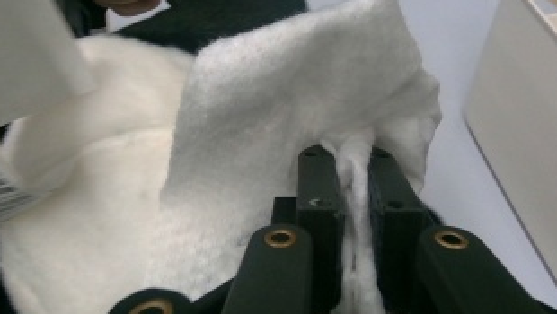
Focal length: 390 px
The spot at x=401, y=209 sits 8 centimeters from the camera.
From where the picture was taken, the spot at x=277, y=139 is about 10 centimeters away.
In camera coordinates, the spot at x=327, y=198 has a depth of 8 centimeters.
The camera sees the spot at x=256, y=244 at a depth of 7 centimeters.
